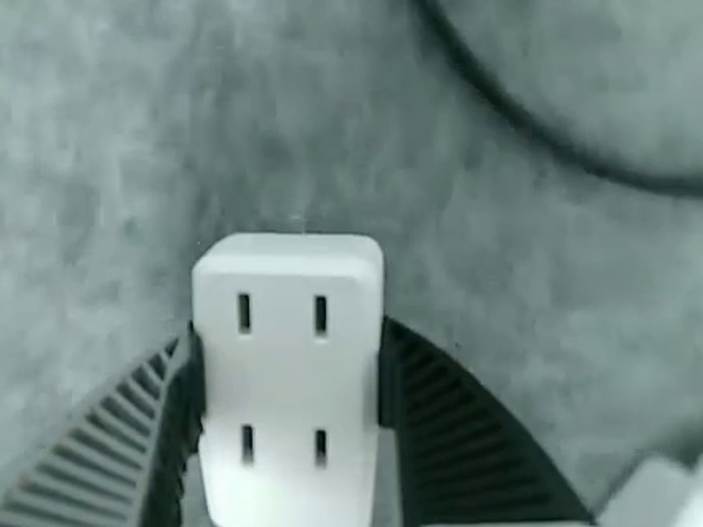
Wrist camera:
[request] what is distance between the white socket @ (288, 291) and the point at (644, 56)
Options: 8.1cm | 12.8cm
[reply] 8.1cm
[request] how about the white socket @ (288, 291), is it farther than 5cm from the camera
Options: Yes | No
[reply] Yes
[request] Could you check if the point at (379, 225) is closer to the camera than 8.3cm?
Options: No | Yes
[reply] No
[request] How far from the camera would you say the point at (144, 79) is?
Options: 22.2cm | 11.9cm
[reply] 11.9cm
